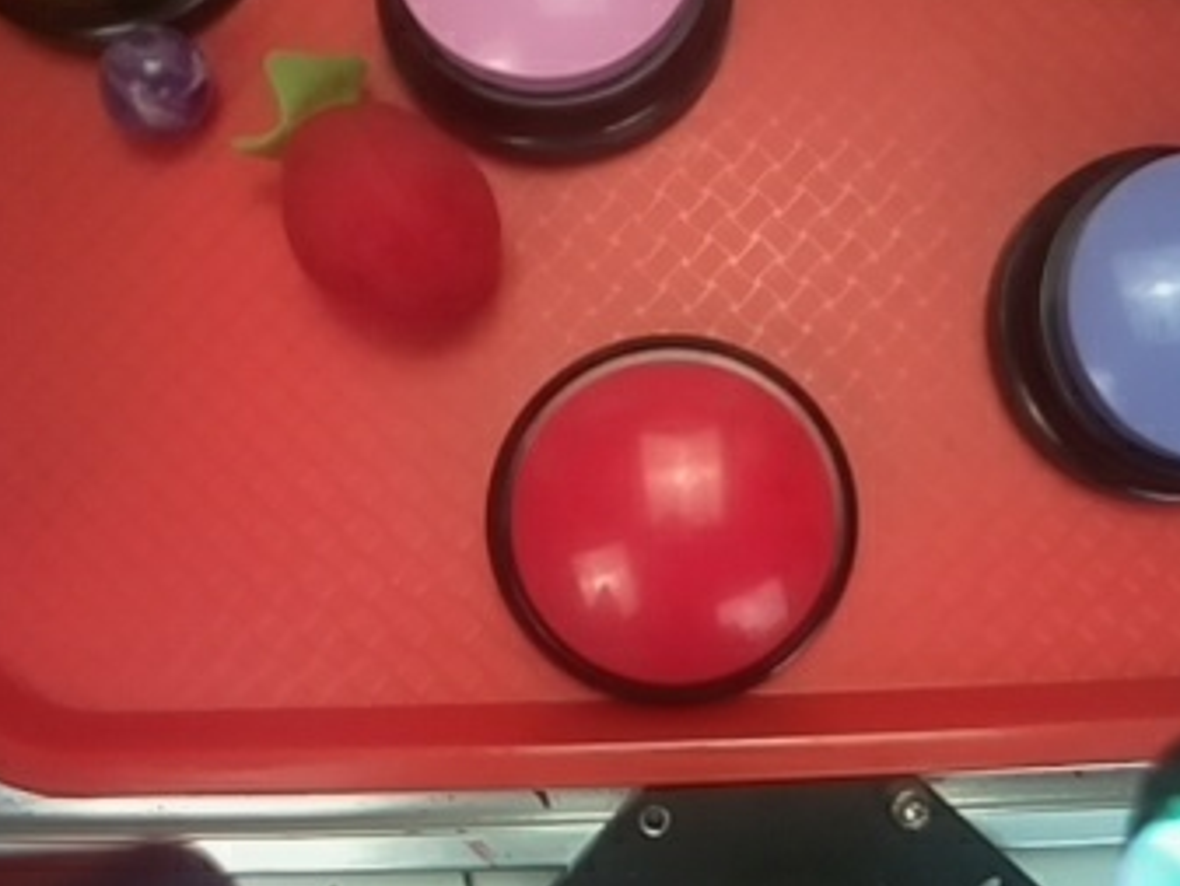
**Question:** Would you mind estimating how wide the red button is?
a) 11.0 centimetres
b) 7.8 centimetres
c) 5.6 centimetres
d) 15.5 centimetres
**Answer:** b

